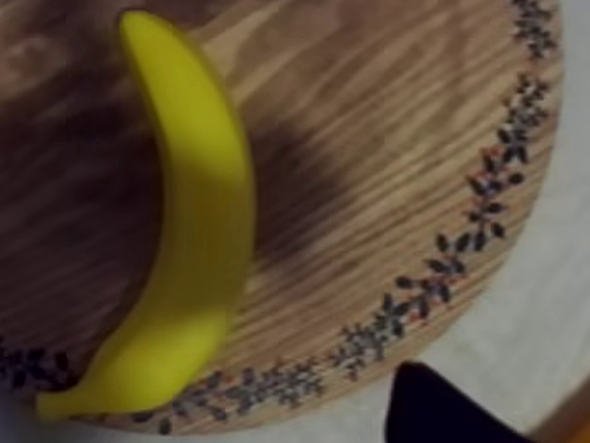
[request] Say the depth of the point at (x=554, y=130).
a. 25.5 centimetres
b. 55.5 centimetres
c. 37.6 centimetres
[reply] a. 25.5 centimetres
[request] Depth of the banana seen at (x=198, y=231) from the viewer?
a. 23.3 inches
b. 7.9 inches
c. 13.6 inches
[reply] b. 7.9 inches
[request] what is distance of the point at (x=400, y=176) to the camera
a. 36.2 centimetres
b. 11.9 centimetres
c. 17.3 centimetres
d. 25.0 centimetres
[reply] d. 25.0 centimetres
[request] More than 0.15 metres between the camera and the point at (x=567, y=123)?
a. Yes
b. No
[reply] a. Yes
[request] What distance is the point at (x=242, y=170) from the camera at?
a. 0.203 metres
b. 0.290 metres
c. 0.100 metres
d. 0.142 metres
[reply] a. 0.203 metres
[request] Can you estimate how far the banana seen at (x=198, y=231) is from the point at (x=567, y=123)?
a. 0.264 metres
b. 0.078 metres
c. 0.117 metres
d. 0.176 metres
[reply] d. 0.176 metres
